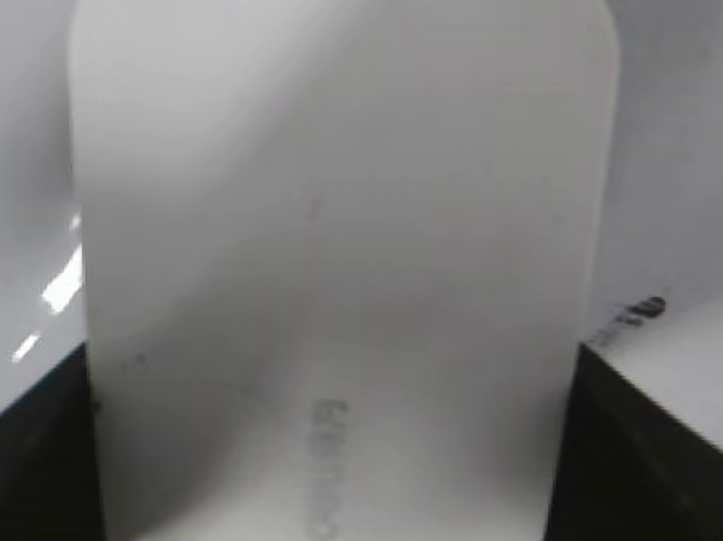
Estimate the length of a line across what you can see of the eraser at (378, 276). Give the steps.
Real size ≈ 6.1 cm
Edge pixels: (85, 276), (588, 276)
Size in the image = 588 − 85 = 503 px
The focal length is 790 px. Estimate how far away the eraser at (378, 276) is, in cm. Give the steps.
Depth = focal length × real size ÷ size in the image = 790 × 6.1 ÷ 503 = 9.6 cm
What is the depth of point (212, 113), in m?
0.090
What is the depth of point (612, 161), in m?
0.140
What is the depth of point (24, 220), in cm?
15.1
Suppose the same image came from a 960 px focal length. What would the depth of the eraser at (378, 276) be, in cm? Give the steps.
Depth = focal length × real size ÷ size in the image = 960 × 6.1 ÷ 503 = 11.6 cm
